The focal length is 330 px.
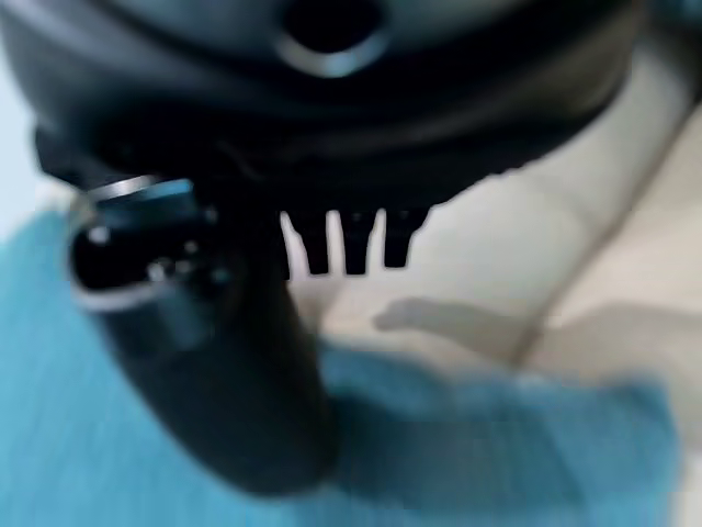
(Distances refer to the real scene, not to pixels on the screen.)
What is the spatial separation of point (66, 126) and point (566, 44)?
76 millimetres

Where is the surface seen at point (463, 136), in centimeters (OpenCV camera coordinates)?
(2.0, -2.5, 6.0)

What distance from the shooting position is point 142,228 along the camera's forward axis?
6.1cm

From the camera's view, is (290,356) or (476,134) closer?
(476,134)

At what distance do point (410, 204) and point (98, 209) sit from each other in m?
0.06

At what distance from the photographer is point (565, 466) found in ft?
0.35

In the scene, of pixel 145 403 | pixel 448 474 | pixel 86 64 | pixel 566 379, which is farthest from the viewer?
pixel 566 379

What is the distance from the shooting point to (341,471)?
100mm

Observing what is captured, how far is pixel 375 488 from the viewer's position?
9.8 centimetres

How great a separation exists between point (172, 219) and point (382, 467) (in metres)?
0.09

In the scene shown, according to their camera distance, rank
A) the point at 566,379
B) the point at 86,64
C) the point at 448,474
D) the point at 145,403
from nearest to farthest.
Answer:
the point at 86,64
the point at 145,403
the point at 448,474
the point at 566,379

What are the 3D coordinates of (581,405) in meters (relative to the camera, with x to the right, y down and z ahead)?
(0.079, 0.045, 0.114)

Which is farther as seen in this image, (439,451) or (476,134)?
(439,451)

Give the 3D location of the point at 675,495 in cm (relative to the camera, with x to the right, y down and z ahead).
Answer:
(10.3, 7.0, 10.3)

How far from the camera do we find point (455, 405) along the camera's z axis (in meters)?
0.12

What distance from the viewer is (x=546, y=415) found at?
115 mm

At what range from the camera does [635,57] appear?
0.27m

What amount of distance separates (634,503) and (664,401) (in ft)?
0.11

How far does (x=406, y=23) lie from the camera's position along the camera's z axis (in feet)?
0.14

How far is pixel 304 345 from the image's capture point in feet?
0.29

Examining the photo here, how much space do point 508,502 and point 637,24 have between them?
0.12 metres

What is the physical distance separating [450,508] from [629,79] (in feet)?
1.13
